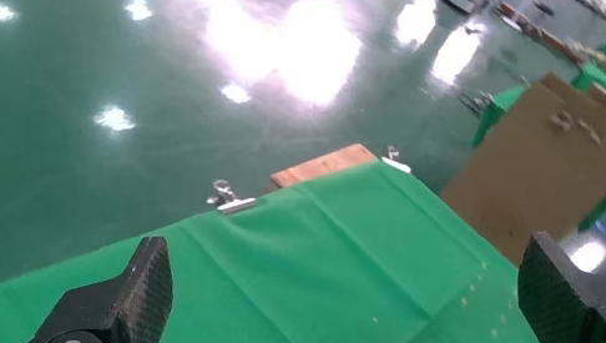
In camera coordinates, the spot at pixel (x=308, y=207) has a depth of 38 in.
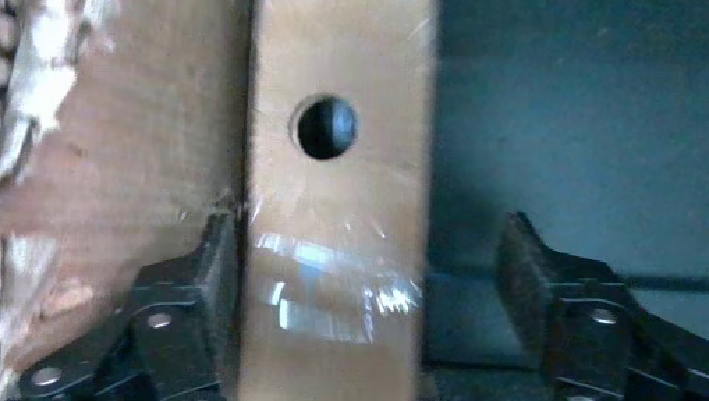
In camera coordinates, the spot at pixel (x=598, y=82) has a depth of 12 in.
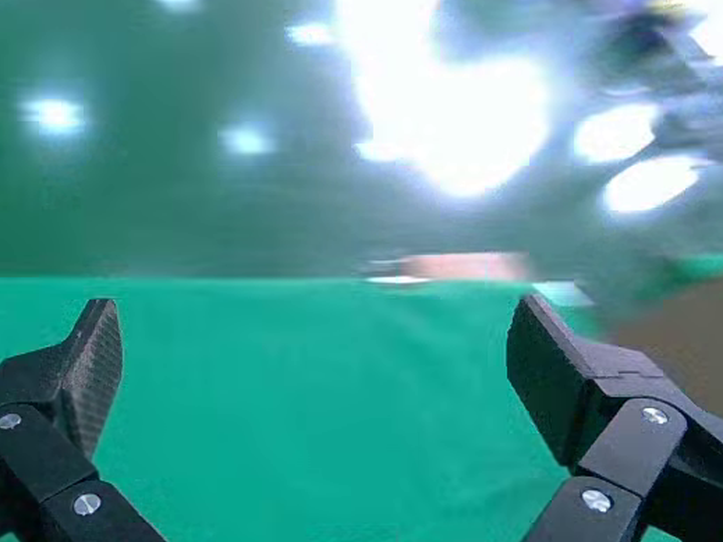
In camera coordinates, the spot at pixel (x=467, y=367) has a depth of 35 in.
